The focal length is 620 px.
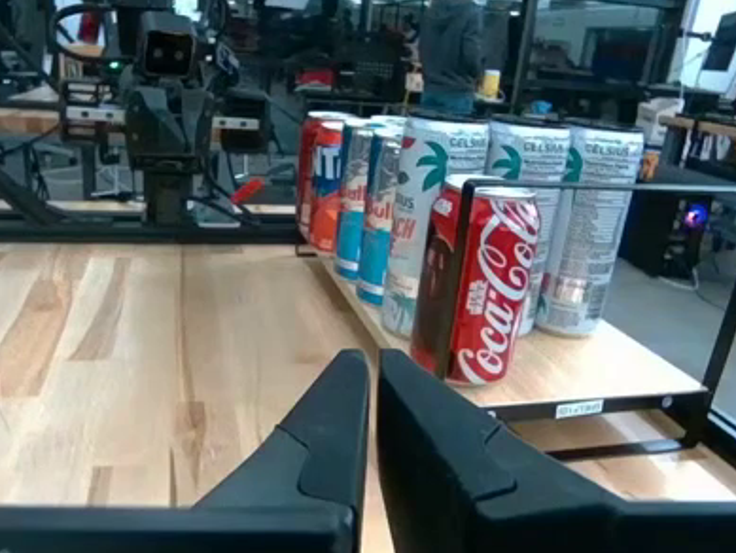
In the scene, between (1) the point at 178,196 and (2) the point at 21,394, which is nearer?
(2) the point at 21,394

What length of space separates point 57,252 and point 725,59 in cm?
400.7

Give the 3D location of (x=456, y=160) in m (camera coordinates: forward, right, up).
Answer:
(0.396, 0.055, 0.074)

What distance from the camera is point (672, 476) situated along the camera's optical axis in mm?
409

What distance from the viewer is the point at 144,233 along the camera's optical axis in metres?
0.71

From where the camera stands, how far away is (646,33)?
4.31 m

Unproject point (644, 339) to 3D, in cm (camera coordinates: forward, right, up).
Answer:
(257.8, 111.5, -25.8)

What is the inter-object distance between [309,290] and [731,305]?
369 millimetres

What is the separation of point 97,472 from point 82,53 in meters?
0.38

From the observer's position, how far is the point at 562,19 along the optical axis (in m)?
4.33

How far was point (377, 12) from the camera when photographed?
4118mm

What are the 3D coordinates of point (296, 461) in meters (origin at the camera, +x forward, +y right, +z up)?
(0.065, -0.008, -0.020)

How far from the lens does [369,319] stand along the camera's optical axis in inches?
19.26

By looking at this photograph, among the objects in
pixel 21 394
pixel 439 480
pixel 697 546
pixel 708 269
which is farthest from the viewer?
pixel 708 269

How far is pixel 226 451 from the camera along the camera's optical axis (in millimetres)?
376

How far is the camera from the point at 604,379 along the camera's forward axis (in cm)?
42.3

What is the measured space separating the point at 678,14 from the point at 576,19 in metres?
0.65

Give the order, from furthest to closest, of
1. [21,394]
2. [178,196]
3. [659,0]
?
[659,0] > [178,196] > [21,394]

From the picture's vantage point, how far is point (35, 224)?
2.268 feet

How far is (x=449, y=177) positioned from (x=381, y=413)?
295 millimetres

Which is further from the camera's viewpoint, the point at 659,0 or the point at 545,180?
the point at 659,0

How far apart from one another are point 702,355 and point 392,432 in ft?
9.06

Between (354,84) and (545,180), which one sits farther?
(354,84)
